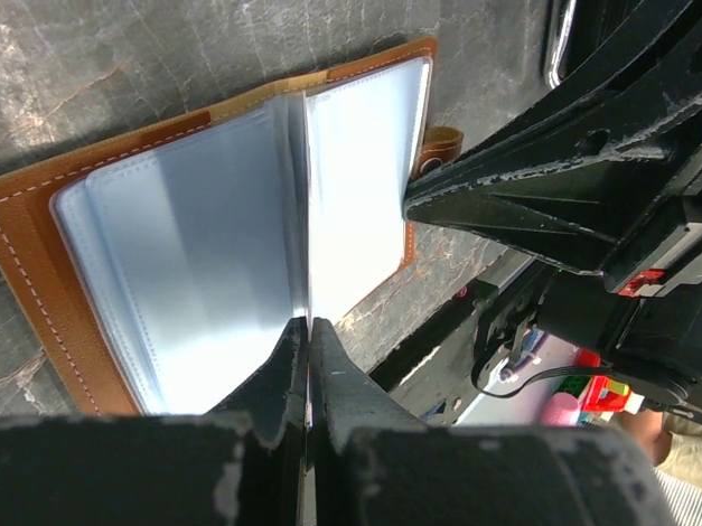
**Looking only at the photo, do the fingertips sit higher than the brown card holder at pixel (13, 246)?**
no

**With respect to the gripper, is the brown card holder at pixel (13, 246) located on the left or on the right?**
left

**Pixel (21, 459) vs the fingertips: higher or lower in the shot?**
lower

